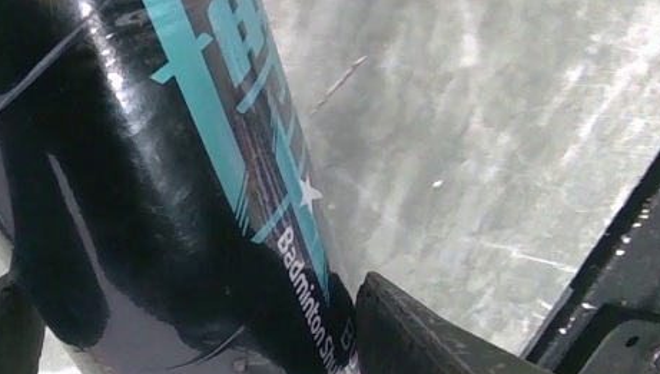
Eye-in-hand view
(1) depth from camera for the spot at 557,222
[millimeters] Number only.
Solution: 232
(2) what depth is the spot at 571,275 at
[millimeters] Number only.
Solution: 250
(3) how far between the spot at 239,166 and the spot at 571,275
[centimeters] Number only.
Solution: 18.5
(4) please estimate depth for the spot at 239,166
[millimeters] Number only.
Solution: 103
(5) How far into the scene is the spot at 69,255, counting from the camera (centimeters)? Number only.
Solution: 9.7
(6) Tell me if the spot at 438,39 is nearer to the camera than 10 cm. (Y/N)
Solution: N
